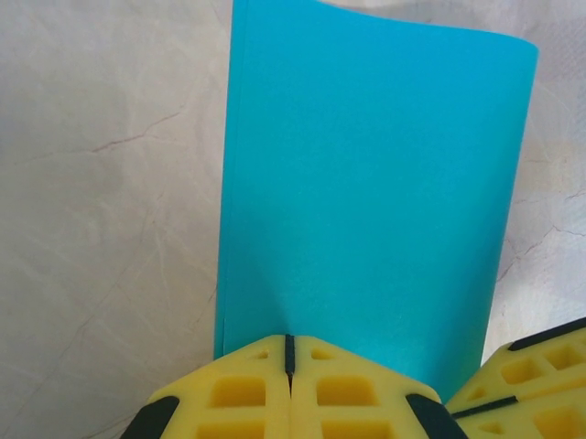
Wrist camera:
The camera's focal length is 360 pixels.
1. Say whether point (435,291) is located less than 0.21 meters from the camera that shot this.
Yes.
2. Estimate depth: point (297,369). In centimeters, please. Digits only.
7.2
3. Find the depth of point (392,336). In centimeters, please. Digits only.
11.8
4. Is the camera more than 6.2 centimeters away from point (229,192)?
Yes.
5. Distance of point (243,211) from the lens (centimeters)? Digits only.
8.1
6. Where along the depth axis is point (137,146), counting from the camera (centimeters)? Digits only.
6.7
